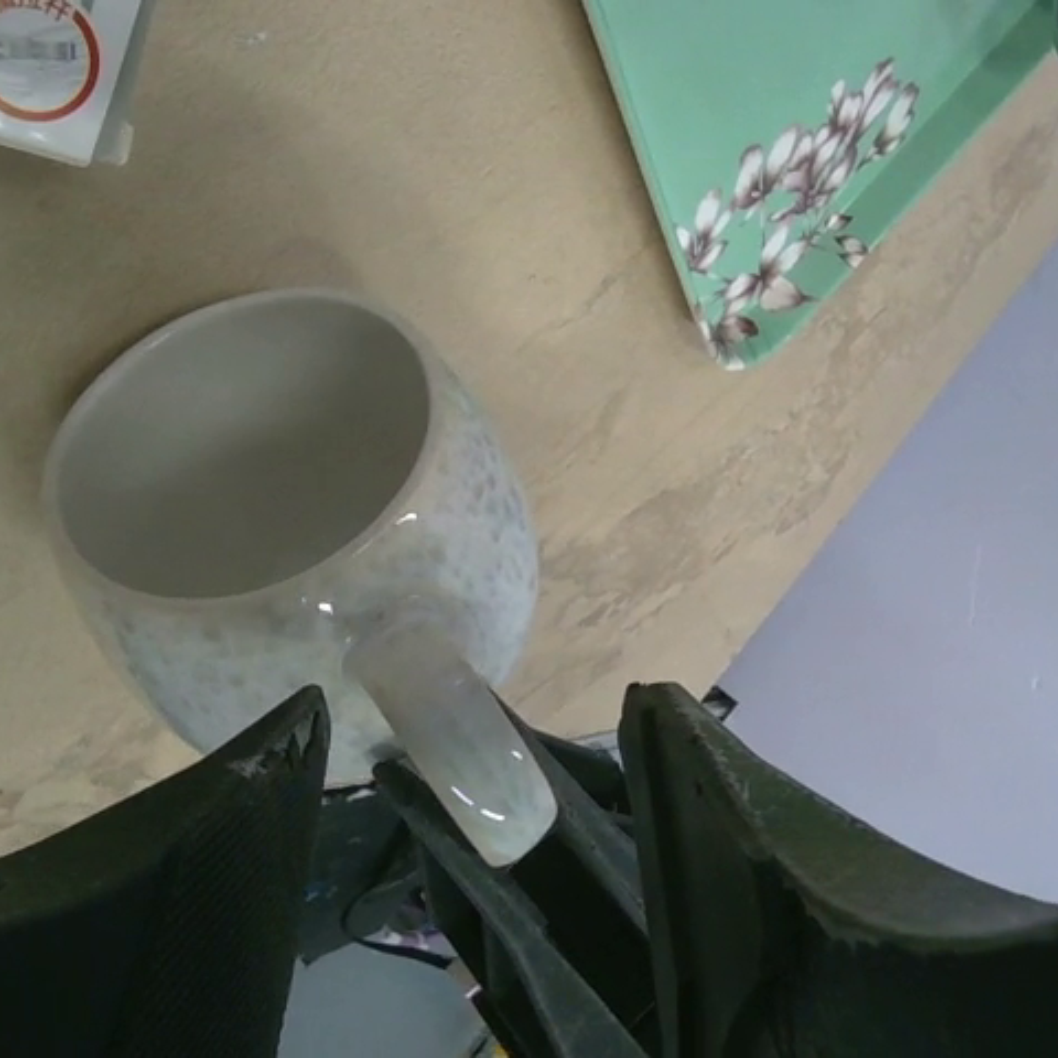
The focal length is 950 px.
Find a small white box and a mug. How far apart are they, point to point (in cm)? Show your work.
Small white box: at (7, 71), depth ≈ 12.5 cm
Mug: at (294, 541), depth ≈ 18.4 cm
Offset in the image plane ≈ 6.7 cm
Depth offset = 18.4 − 12.5 = 5.9 cm
Straight-line distance = √(offset in the image plane² + depth offset²) = √(6.7² + 5.9²) = 8.9 cm
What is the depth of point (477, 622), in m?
0.18
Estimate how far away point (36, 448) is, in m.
0.20
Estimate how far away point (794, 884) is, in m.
0.07
